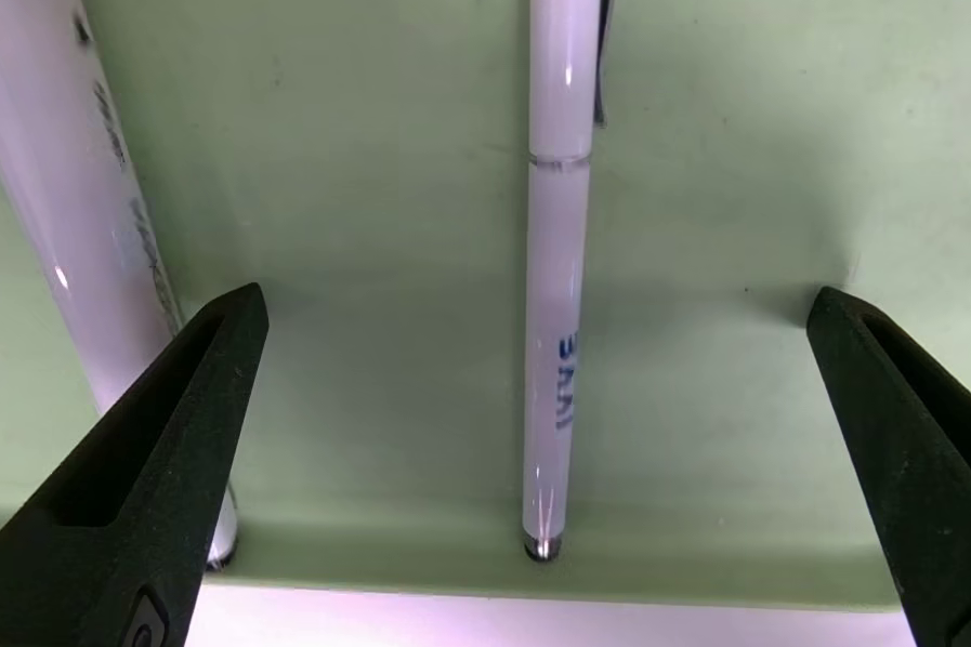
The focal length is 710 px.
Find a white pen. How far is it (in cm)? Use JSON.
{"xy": [3, 1], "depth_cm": 8.5}
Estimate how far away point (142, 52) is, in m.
0.10
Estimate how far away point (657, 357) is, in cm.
13.0
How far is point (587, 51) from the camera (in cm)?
9.4
